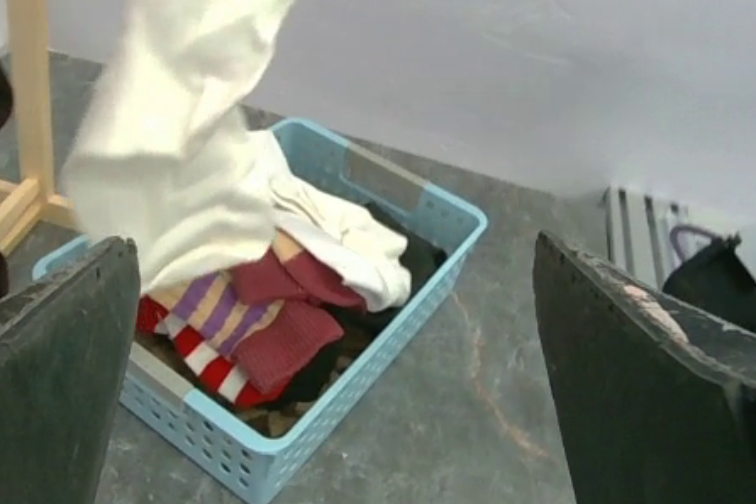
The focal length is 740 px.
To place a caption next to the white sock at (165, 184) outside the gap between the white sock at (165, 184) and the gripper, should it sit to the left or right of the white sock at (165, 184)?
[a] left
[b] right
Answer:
[a]
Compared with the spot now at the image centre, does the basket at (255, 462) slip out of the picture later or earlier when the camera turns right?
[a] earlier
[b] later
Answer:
[a]
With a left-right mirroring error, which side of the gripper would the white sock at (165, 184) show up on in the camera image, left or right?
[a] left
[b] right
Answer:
[b]
